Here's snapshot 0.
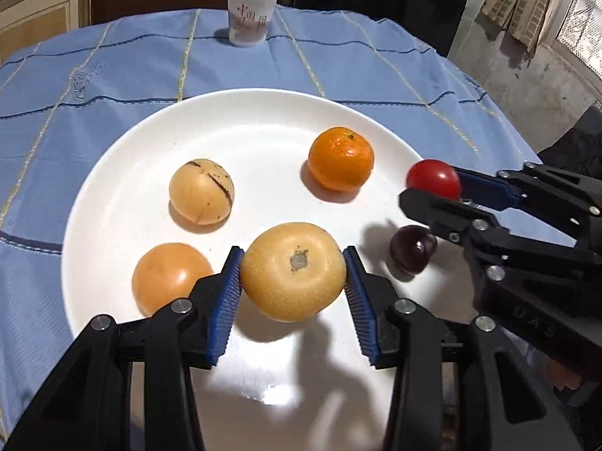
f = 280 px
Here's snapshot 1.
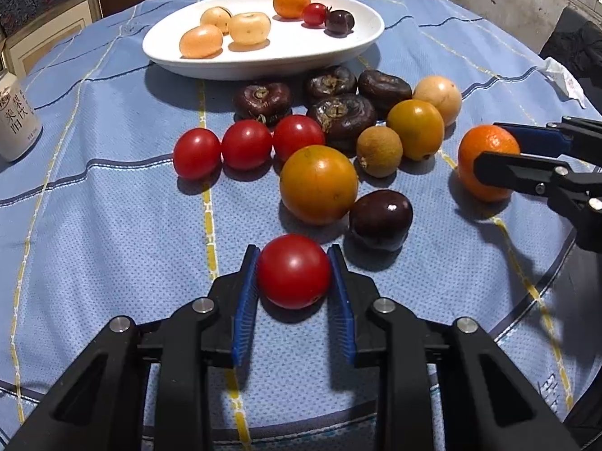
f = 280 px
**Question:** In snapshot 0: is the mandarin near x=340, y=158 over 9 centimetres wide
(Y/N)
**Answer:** N

